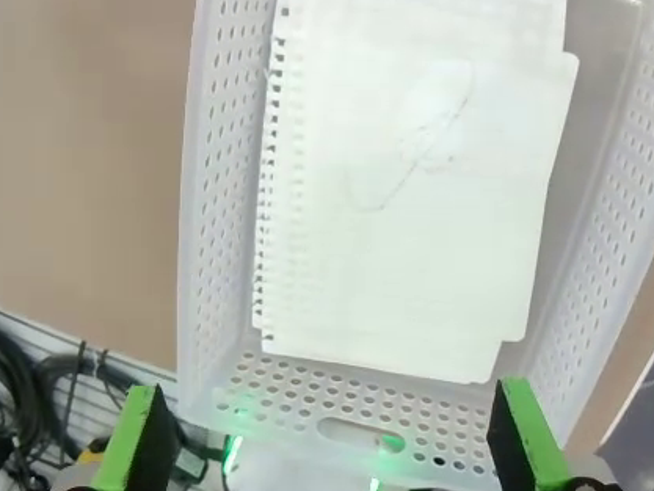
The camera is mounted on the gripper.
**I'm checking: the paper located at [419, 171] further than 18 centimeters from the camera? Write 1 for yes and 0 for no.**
1

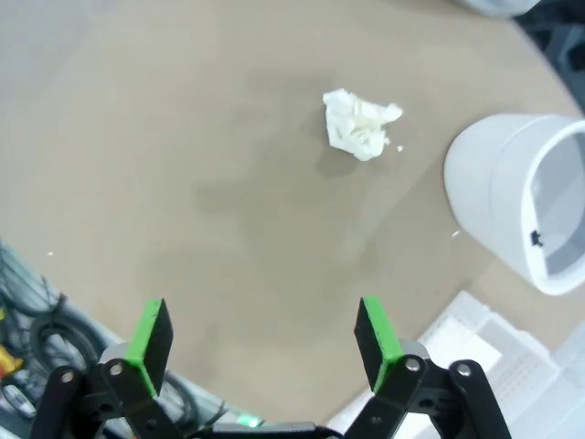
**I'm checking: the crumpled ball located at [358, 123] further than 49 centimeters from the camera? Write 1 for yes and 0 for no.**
0

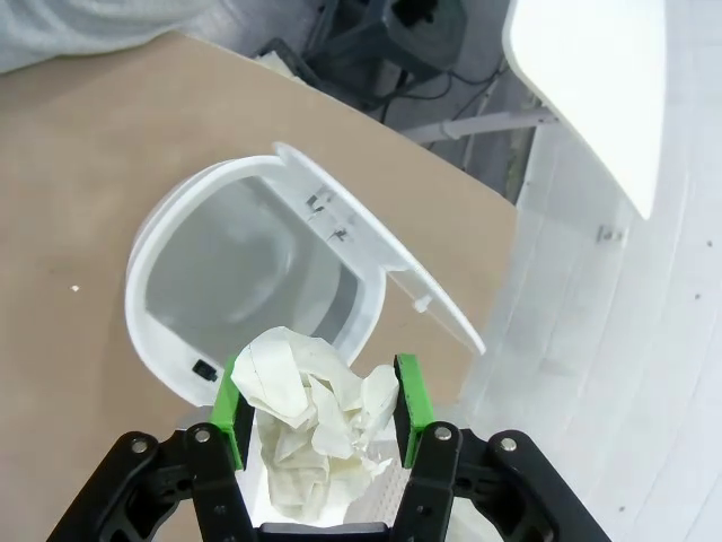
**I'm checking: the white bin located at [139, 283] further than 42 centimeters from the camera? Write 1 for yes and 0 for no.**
0

